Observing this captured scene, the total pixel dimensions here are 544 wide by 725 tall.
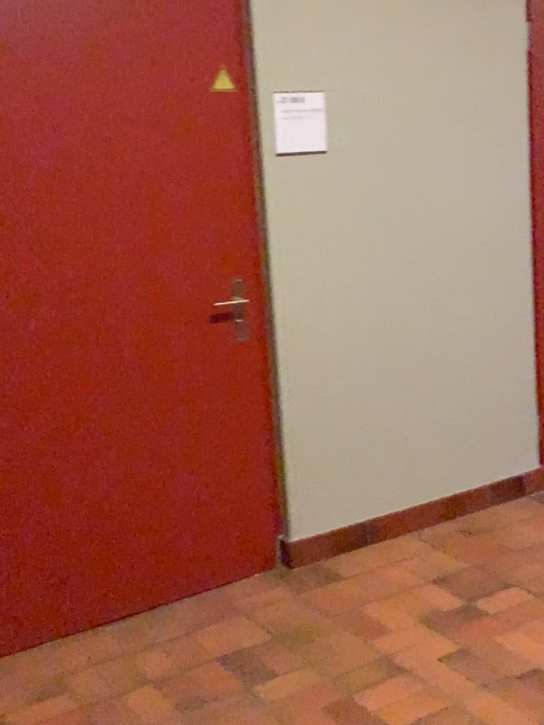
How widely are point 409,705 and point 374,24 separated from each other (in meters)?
2.29

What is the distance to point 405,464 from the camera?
12.2 feet

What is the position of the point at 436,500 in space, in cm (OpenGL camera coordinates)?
(67, -56, -386)

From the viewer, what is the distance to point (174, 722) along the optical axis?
2.57 meters

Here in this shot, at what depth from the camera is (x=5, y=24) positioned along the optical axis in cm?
275

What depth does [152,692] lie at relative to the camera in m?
2.73

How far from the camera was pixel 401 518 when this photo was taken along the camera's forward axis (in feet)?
12.3

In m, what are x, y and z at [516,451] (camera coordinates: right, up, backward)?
(1.05, -0.38, -4.05)

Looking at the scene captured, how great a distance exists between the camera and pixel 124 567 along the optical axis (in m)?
3.21

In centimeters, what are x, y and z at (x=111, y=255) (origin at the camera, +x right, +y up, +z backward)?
(-51, 34, -304)

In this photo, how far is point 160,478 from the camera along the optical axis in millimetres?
3236

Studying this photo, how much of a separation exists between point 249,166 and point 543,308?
60.9 inches

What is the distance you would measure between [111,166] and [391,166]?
1099 mm

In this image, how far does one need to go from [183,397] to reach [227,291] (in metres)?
0.40

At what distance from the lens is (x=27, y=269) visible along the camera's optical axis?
2907 mm

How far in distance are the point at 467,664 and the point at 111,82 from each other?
2.05m

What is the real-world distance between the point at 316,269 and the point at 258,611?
47.1 inches

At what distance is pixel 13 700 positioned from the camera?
2741 millimetres
